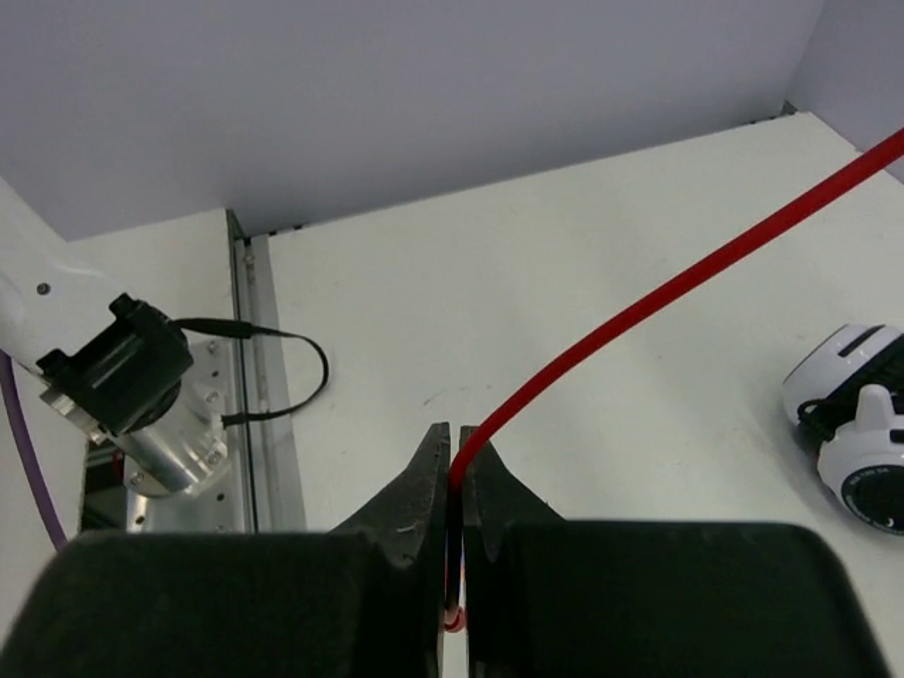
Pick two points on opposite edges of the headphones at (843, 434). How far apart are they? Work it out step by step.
True size ≈ 12.0 cm
Endpoints: (843, 328), (843, 502)
Apparent size = 502 - 328 = 174 px
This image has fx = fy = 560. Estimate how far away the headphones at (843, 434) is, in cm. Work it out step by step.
Distance from the camera = focal length × true size / apparent size = 560 × 12.0 / 174 = 38.6 cm
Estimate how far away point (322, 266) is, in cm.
58.0
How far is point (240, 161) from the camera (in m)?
0.588
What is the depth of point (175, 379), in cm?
35.3
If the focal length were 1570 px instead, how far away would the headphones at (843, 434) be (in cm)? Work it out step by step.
Distance from the camera = focal length × true size / apparent size = 1570 × 12.0 / 174 = 108.3 cm
